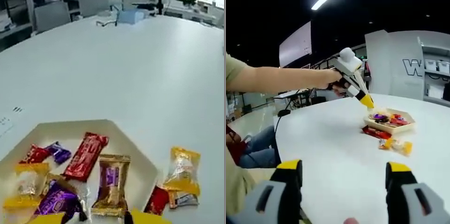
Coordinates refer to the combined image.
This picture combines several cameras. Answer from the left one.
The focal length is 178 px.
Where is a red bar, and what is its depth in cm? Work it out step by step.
Location: (86, 155)
Edge pixels: (75, 151), (95, 163)
Span in pixels = sqrt((95 - 75)^2 + (163 - 151)^2) = 23 px
True span ≈ 3.1 cm
Distance = focal length * true span / span in pixels = 178 * 3.1 / 23 = 24.0 cm
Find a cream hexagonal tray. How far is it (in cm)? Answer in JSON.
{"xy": [11, 160], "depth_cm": 23.3}
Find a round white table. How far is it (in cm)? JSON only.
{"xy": [158, 75], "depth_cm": 42.1}
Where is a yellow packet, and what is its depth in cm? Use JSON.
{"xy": [183, 172], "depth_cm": 20.5}
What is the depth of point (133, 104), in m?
0.340
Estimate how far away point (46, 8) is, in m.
1.784
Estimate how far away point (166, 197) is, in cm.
19.4
